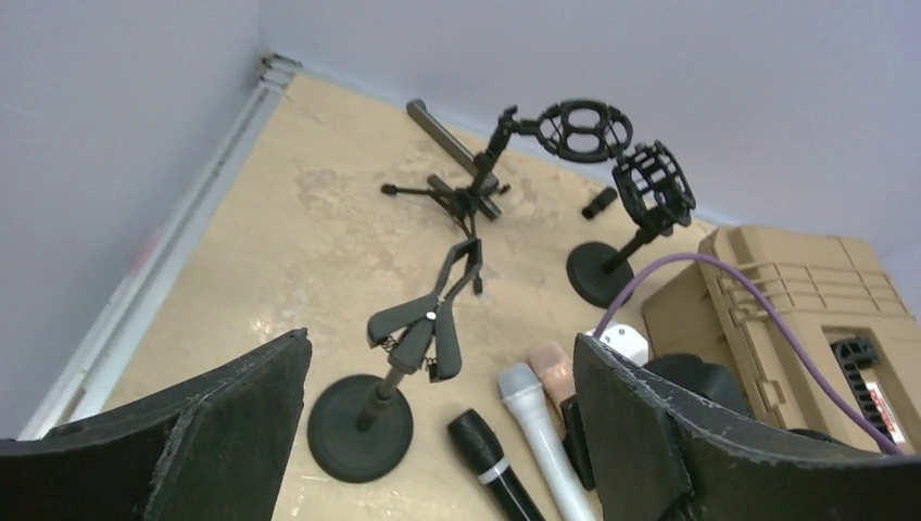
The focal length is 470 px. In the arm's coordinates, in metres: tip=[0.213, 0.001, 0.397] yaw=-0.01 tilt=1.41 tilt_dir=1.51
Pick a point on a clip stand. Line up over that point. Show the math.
Clip stand: at (360, 427)
Where the gripper would land: (342, 485)
Error right in the image: about 0.009 m
Error up in the image: about 0.053 m
Image right, in the arm's axes = (cos(yaw), sin(yaw)) = (cos(-0.01), sin(-0.01)) = (1.000, -0.010)
Image up, in the arm's axes = (-sin(yaw), cos(yaw)) = (0.010, 1.000)
Move = error right * image right + error up * image up = 0.009 * (1.000, -0.010) + 0.053 * (0.010, 1.000) = (0.010, 0.053) m
Goal = tip + move = (0.213, 0.001) + (0.010, 0.053) = (0.223, 0.054) m
Length of the move = sqrt(0.010^2 + 0.053^2) = 0.054 m
Lined up before the move (within 0.02 m)? 0.054 >= 0.02, so no
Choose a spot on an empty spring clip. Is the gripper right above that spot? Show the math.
Empty spring clip: at (424, 331)
Where the gripper would land: (342, 485)
Error right in the image: about 0.010 m
Error up in the image: about 0.038 m
Image right, in the arm's axes = (cos(yaw), sin(yaw)) = (cos(-0.01), sin(-0.01)) = (1.000, -0.010)
Image up, in the arm's axes = (-sin(yaw), cos(yaw)) = (0.010, 1.000)
Move = error right * image right + error up * image up = 0.010 * (1.000, -0.010) + 0.038 * (0.010, 1.000) = (0.010, 0.038) m
Goal = tip + move = (0.213, 0.001) + (0.010, 0.038) = (0.223, 0.039) m
Length of the move = sqrt(0.010^2 + 0.038^2) = 0.039 m
Lined up (within 0.02 m)? 0.039 >= 0.02, so no
